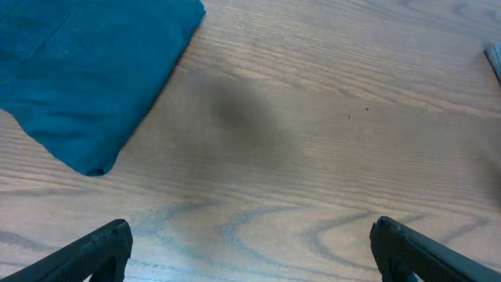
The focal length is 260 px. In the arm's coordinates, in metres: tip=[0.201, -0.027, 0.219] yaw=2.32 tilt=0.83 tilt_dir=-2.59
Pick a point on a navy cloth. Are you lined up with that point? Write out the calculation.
Navy cloth: at (91, 51)
Where the gripper would land if it went straight down: (211, 233)
Offset right in the image ≈ -0.172 m
Offset up in the image ≈ 0.222 m
Image right, in the arm's axes = (cos(yaw), sin(yaw)) = (cos(2.32), sin(2.32)) = (-0.681, 0.732)
Image up, in the arm's axes = (-sin(yaw), cos(yaw)) = (-0.732, -0.681)
Move = offset right × image right + offset up × image up = -0.172 × (-0.681, 0.732) + 0.222 × (-0.732, -0.681) = (-0.045, -0.277) m
Target = tip + move = (0.201, -0.027) + (-0.045, -0.277) = (0.156, -0.304) m
Length of the move = √((-0.045)² + (-0.277)²) = 0.281 m
Lined up (within 0.02 m)? 0.281 ≥ 0.02, so no
